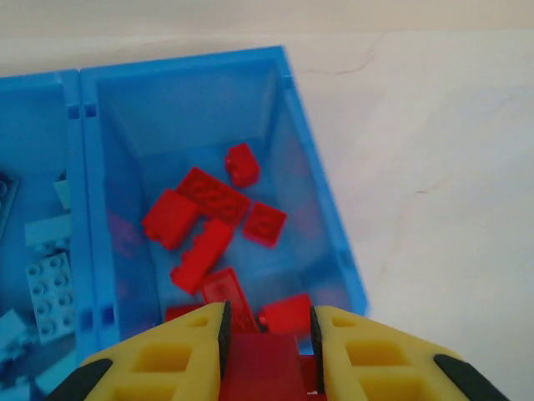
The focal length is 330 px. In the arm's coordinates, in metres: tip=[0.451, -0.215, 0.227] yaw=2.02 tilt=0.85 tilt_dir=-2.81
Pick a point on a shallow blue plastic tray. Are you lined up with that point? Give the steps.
Shallow blue plastic tray: at (313, 180)
Spot straight below the gripper: (272, 322)
Gap right in the image: about 0.041 m
Gap up in the image: about 0.094 m
Image right, in the arm's axes = (cos(yaw), sin(yaw)) = (cos(2.02), sin(2.02)) = (-0.434, 0.901)
Image up, in the arm's axes = (-sin(yaw), cos(yaw)) = (-0.901, -0.434)
Move = gap right * image right + gap up * image up = 0.041 * (-0.434, 0.901) + 0.094 * (-0.901, -0.434) = (-0.102, -0.004) m
New position = tip + move = (0.451, -0.215) + (-0.102, -0.004) = (0.349, -0.219) m
Distance to move = sqrt((-0.102)^2 + (-0.004)^2) = 0.102 m
Lined up (within 0.02 m)? 0.102 >= 0.02, so no
